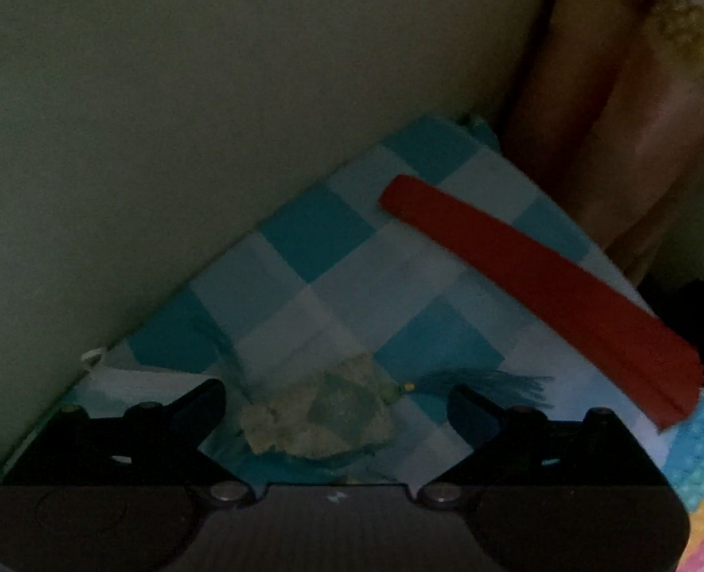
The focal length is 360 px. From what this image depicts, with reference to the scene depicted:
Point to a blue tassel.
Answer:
(469,384)

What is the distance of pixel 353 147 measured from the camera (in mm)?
236

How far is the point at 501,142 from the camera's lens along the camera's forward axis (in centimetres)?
39.2

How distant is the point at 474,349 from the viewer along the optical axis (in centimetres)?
19.9

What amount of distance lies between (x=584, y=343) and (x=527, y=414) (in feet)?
0.482

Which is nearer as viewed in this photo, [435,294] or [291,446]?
[291,446]

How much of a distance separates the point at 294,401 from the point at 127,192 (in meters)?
0.126

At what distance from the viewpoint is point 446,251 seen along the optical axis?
0.223 metres

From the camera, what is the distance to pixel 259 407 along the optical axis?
0.550ft

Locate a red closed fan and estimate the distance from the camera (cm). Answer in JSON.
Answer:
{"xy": [539, 285], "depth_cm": 20.1}

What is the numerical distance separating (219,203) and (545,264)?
0.647 feet

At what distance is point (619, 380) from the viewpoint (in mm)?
183

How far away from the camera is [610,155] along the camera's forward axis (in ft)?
0.751

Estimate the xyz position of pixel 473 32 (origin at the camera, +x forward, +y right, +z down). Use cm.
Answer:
(21.4, 9.4, -19.3)

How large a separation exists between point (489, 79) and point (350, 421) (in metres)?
0.321

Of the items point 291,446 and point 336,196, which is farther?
point 336,196

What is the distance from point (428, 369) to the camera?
0.640ft

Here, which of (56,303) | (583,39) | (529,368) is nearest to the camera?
(56,303)

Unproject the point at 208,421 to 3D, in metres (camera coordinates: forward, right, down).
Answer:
(0.103, -0.046, 0.043)
